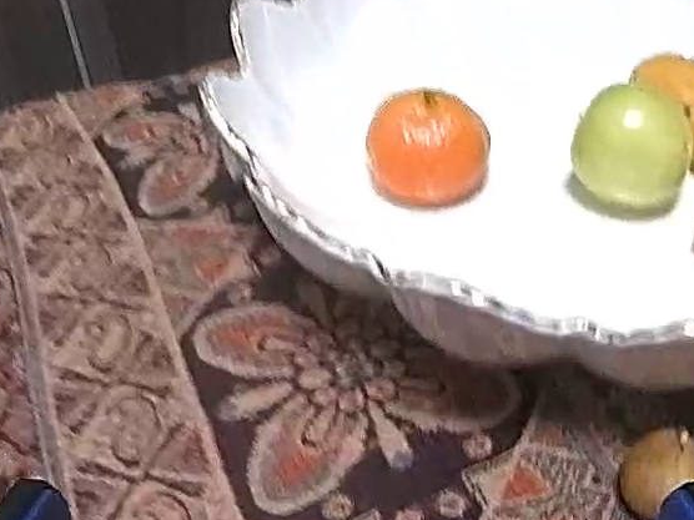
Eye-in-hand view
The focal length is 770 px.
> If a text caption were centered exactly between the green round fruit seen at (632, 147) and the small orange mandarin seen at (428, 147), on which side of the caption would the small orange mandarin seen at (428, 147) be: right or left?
left
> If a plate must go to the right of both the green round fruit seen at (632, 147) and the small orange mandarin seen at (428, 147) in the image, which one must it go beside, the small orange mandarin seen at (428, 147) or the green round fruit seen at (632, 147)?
the green round fruit
